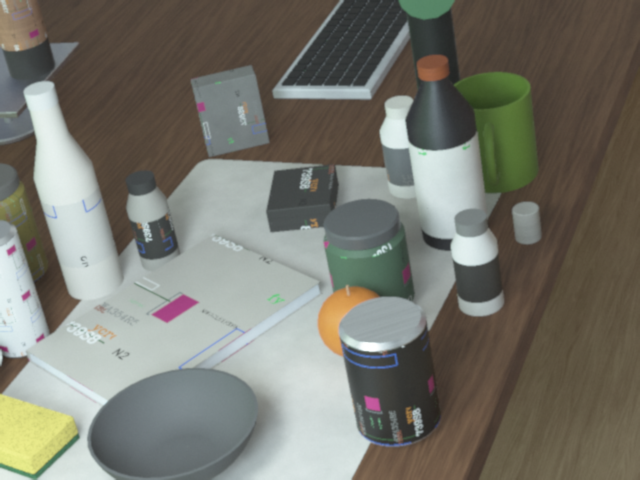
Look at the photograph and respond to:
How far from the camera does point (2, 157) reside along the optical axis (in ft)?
6.077

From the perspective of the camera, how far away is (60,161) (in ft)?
4.785

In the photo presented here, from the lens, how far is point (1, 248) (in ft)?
4.586

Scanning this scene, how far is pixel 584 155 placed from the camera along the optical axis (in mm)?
1620

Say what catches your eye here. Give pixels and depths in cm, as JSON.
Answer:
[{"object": "cylinder", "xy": [527, 223], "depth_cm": 147.5}, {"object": "box", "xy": [302, 197], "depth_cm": 158.6}]

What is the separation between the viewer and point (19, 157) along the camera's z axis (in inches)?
72.61

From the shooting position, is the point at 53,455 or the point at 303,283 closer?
the point at 53,455

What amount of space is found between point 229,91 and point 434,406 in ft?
1.970

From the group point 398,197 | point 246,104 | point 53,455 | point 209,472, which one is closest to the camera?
point 209,472

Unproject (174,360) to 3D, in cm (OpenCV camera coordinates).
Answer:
(-13.7, 11.4, 139.2)

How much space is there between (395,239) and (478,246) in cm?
7.9

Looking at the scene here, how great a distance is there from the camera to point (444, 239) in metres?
1.495

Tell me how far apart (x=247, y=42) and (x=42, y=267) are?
0.574 metres

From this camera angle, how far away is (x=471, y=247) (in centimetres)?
136.2

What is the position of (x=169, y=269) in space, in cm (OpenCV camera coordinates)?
(-15.6, 3.1, 153.1)

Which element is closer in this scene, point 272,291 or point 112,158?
point 272,291

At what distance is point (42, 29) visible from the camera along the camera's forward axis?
1854mm

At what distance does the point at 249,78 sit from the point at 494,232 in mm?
376
